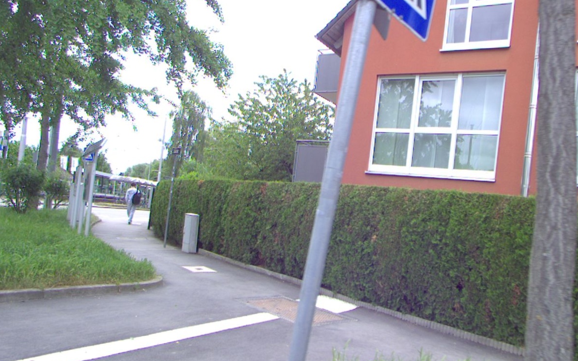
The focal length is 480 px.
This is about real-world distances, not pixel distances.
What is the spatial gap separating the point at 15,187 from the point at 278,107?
42.6 ft

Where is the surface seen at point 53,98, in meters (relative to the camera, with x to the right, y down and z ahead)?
(-5.56, -1.84, 12.21)

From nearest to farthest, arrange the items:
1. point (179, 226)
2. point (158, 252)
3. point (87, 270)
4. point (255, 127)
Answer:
point (87, 270) → point (158, 252) → point (179, 226) → point (255, 127)

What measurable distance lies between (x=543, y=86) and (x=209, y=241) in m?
10.7

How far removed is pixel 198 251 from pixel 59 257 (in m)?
6.00

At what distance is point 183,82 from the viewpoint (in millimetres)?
9392

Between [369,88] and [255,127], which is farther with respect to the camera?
[255,127]

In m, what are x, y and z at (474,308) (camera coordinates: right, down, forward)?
(2.35, 1.55, 5.80)

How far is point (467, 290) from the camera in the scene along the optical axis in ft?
19.4

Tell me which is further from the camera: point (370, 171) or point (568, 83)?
point (370, 171)

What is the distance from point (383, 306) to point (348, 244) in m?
1.11

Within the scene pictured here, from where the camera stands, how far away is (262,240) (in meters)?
9.90

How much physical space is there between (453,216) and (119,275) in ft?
15.5

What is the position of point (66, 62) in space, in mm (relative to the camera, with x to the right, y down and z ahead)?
(-5312, -2713, 12385)

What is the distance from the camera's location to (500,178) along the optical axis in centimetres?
964

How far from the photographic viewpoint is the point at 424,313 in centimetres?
649

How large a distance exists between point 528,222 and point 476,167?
16.4ft

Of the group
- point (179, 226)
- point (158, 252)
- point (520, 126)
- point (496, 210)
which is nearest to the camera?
point (496, 210)

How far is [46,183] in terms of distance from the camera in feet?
63.1

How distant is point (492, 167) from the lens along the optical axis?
10.0m

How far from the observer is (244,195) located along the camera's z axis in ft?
35.1

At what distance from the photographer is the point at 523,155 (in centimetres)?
944

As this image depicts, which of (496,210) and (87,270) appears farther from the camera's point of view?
(87,270)
